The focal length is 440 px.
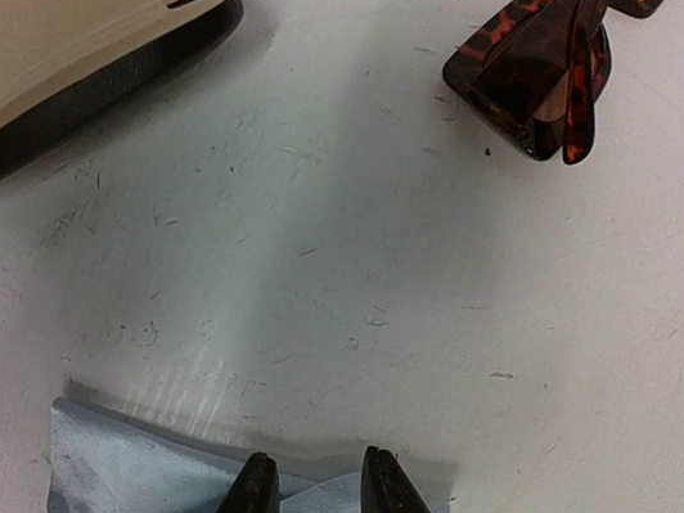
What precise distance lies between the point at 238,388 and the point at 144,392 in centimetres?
3.4

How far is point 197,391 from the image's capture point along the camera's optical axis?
133mm

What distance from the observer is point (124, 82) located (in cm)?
9.2

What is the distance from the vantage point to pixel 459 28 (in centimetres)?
13.4

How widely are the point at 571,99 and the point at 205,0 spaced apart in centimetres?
12.0

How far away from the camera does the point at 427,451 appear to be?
0.128 metres

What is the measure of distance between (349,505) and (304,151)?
0.111m

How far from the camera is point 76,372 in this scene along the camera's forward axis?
0.136 metres

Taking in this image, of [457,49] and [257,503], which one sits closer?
[257,503]

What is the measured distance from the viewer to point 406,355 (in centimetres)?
13.0

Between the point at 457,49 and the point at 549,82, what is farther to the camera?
the point at 457,49

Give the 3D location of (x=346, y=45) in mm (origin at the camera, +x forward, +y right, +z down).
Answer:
(136, 2, -70)

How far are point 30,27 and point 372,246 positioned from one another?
15.8cm

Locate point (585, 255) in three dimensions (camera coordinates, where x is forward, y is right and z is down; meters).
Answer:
(0.128, 0.078, 0.000)

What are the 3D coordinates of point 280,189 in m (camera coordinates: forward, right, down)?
(0.135, -0.019, -0.021)

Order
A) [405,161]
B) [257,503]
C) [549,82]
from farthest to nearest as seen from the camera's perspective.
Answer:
[405,161] → [549,82] → [257,503]

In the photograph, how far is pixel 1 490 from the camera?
0.444 ft

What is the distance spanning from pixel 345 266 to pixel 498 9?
0.347ft

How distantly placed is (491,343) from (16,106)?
190 mm

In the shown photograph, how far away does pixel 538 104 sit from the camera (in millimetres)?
113

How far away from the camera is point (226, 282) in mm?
134

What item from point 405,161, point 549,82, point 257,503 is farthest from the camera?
point 405,161

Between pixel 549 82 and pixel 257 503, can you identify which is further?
pixel 549 82
